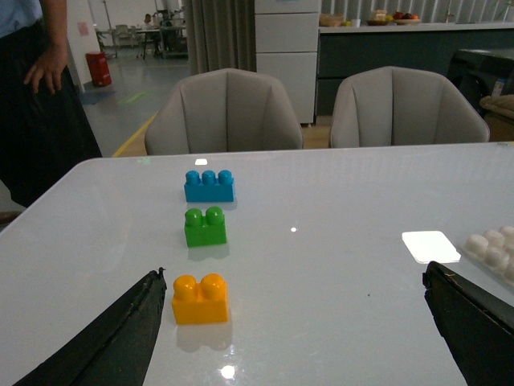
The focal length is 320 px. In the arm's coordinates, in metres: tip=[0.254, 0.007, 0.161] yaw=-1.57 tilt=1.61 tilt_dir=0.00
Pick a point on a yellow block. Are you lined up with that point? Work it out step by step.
Yellow block: at (200, 299)
Going straight down, the gripper lands: below the image
Error right in the image ≈ -0.069 m
Error up in the image ≈ 0.191 m
Image right, in the arm's axes = (cos(yaw), sin(yaw)) = (cos(-1.57), sin(-1.57)) = (0.001, -1.000)
Image up, in the arm's axes = (-sin(yaw), cos(yaw)) = (1.000, 0.001)
Move = error right × image right + error up × image up = -0.069 × (0.001, -1.000) + 0.191 × (1.000, 0.001) = (0.191, 0.069) m
Goal = tip + move = (0.254, 0.007) + (0.191, 0.069) = (0.445, 0.076) m
Length of the move = √(0.191² + 0.069²) = 0.203 m
Lined up (within 0.02 m)? 0.203 ≥ 0.02, so no
